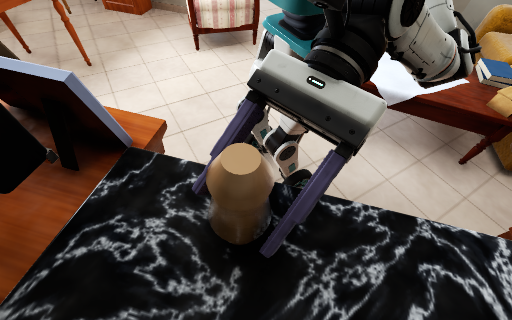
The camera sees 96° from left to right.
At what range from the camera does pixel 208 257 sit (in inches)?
10.38

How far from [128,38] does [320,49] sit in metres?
2.826

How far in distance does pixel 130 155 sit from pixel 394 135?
1.855 m

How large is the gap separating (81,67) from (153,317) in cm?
249.9

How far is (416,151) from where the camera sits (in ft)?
5.396

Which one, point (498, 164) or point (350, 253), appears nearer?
point (350, 253)

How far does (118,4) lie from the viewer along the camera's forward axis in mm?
2721

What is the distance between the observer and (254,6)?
7.215ft

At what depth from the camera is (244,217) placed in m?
0.209

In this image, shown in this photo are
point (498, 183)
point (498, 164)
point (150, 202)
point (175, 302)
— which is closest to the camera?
point (175, 302)

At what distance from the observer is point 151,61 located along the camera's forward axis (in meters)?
2.160

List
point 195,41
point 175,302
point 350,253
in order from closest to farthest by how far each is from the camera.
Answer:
point 175,302 < point 350,253 < point 195,41

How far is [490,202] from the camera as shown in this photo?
4.645 feet

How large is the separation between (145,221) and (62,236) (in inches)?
3.56

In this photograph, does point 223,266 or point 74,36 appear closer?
point 223,266

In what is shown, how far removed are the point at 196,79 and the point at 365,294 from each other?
6.783 ft

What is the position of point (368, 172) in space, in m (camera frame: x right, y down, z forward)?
(0.727, 0.081, 1.504)

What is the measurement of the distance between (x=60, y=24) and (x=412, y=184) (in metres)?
3.638

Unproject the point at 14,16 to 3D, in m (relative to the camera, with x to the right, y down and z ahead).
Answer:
(-2.654, -1.577, 2.556)

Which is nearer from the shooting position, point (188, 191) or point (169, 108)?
point (188, 191)

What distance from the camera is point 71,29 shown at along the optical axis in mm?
1807

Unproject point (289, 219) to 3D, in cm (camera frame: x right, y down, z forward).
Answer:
(3.1, 5.6, 21.8)

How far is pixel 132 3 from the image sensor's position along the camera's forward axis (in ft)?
8.762
